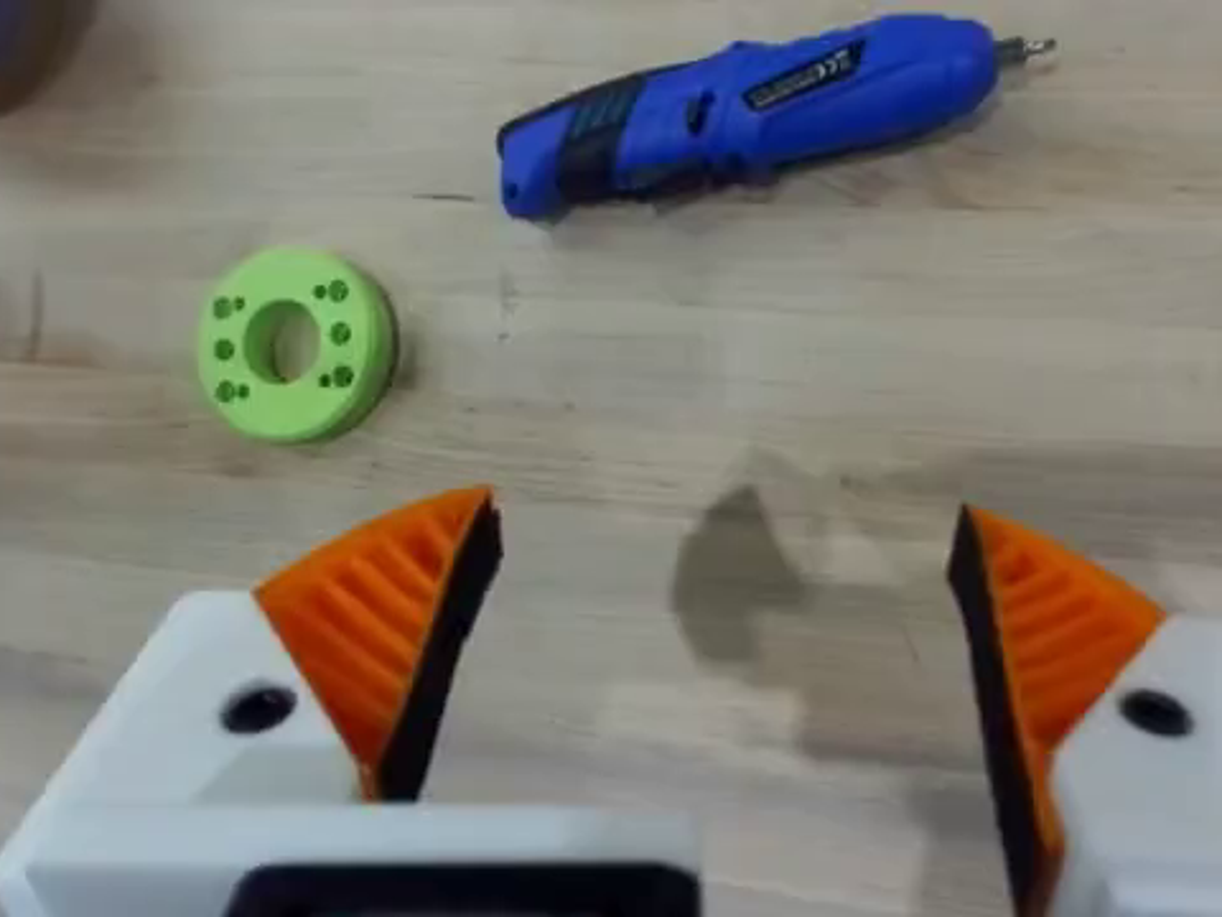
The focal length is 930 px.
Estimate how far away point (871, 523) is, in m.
0.382
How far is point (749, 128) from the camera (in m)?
0.364
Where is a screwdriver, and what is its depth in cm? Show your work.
Location: (739, 115)
Opposite edges: (500, 158), (1043, 54)
Span in the image = √((1043 − 500)² + (158 − 54)²) = 553 px
Physical span ≈ 23.0 cm
Distance from the camera = focal length × physical span / span in the image = 930 × 23.0 / 553 = 38.7 cm
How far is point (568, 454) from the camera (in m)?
0.408
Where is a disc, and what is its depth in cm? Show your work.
Location: (299, 342)
Opposite edges: (199, 345), (398, 345)
Span in the image = 398 − 199 = 199 px
Physical span ≈ 9.1 cm
Distance from the camera = focal length × physical span / span in the image = 930 × 9.1 / 199 = 42.5 cm
